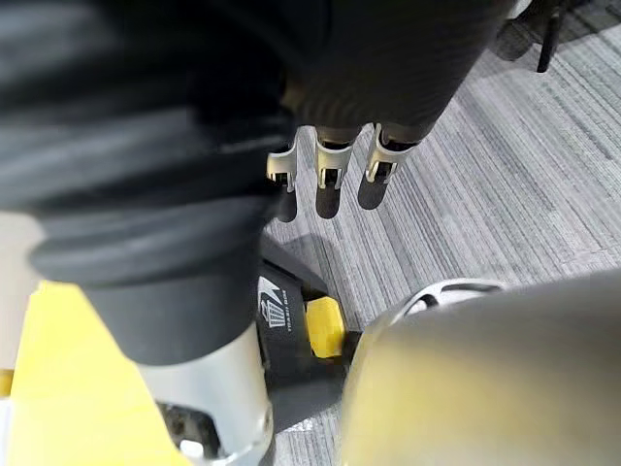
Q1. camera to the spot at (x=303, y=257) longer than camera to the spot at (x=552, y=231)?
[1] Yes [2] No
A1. [1]

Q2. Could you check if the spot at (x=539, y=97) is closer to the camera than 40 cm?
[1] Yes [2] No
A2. [2]

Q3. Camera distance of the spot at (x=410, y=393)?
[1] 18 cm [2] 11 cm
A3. [2]

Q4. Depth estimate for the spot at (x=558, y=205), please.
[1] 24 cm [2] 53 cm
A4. [2]

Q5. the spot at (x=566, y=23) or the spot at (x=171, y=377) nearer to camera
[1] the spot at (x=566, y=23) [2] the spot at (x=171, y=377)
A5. [2]

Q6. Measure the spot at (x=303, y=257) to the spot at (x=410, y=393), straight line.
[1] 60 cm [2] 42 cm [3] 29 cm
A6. [1]

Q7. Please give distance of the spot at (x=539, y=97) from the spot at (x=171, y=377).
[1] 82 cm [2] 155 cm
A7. [1]

